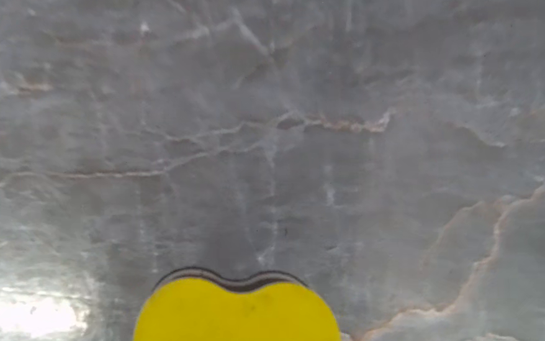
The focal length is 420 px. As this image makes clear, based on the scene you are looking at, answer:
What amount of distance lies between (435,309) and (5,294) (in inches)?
5.27

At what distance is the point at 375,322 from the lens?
138 mm

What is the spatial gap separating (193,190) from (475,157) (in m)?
0.090

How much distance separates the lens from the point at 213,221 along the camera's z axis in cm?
12.2

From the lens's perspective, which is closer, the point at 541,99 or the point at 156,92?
the point at 156,92

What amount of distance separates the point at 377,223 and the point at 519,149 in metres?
0.053

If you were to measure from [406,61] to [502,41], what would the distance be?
0.032 metres

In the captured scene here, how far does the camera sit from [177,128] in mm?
118

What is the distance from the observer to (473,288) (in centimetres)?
14.7

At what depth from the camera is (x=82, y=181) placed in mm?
112

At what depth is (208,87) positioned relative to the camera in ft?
0.394

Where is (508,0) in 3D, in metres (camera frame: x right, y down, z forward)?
(0.071, -0.048, 0.143)

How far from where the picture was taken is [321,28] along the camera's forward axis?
12.8 centimetres

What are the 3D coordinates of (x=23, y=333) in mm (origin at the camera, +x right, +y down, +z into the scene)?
(-72, 44, 109)

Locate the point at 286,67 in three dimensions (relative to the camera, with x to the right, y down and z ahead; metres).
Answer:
(0.003, -0.027, 0.126)

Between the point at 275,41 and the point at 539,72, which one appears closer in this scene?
the point at 275,41

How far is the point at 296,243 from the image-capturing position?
13.0cm

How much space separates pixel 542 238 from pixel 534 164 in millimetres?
24

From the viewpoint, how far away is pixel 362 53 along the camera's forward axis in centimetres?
13.1

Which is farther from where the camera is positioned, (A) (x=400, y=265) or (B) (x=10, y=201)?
(A) (x=400, y=265)
